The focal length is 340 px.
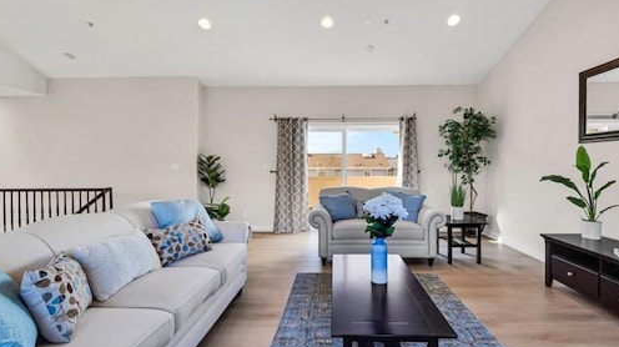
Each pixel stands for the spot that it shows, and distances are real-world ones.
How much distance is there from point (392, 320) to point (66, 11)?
5149mm

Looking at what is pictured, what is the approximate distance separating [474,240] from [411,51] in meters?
3.08

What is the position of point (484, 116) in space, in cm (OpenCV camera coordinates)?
(293, -95, 539)

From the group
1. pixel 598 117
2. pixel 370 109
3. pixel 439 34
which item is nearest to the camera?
pixel 598 117

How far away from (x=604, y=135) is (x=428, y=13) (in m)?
2.33

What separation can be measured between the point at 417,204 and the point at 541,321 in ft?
6.34

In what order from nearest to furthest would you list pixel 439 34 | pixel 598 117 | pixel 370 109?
pixel 598 117 < pixel 439 34 < pixel 370 109

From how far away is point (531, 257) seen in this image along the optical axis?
4.16m

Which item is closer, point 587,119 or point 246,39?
point 587,119

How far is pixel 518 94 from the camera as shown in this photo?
456 cm

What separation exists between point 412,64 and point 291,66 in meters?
1.93

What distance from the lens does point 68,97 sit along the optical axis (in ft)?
19.9

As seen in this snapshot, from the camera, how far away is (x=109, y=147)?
6.04 m

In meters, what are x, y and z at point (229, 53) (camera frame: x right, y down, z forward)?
(-1.19, -1.81, 5.08)

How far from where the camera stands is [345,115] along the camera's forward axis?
6.07 metres

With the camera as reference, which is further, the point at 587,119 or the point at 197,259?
the point at 587,119

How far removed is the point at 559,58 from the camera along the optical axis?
373cm

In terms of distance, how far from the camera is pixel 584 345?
219 cm

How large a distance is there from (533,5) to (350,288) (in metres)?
4.08

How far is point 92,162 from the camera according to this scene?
6068 millimetres

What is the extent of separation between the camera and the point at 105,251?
2048 millimetres

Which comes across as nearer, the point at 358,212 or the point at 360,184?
the point at 358,212

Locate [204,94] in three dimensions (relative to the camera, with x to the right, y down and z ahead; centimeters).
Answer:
(-190, -145, 622)
